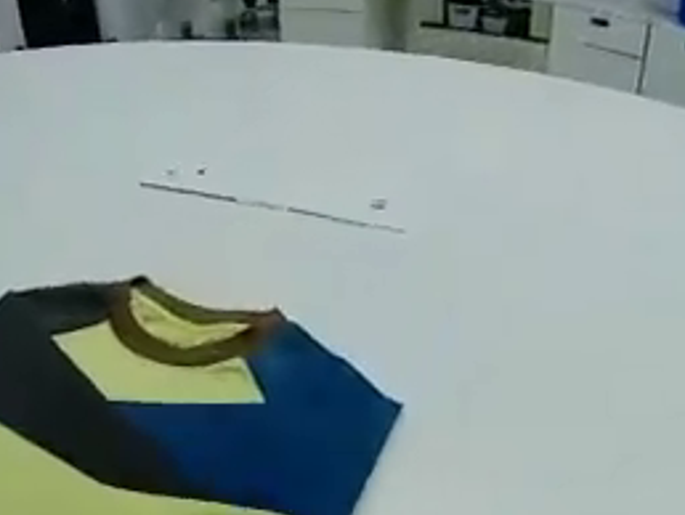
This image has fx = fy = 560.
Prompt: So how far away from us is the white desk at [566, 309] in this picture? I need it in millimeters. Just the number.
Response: 414

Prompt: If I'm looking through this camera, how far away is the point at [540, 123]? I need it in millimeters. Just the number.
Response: 734

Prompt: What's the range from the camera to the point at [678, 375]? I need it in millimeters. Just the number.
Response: 353

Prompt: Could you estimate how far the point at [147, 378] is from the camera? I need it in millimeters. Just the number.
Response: 341

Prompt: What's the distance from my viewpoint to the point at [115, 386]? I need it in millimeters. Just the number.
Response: 334

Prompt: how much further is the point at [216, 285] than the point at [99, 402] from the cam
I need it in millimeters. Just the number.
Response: 110

